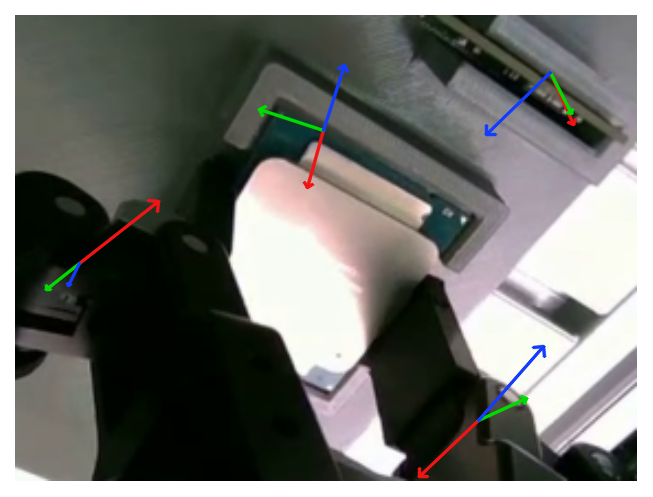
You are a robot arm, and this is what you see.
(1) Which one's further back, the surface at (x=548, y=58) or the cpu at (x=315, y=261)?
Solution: the cpu at (x=315, y=261)
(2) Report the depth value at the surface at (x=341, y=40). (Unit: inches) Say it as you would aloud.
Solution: five inches
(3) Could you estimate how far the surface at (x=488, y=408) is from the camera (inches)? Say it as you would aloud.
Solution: five inches
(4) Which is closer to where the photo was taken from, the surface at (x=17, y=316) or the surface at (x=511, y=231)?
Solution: the surface at (x=17, y=316)
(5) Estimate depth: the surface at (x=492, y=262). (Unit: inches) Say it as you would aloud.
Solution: six inches
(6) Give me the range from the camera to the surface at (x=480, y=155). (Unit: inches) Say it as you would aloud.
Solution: six inches
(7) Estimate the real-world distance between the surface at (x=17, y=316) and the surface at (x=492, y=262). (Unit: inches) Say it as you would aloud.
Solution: four inches
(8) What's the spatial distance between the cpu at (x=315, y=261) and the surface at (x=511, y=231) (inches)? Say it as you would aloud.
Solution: two inches
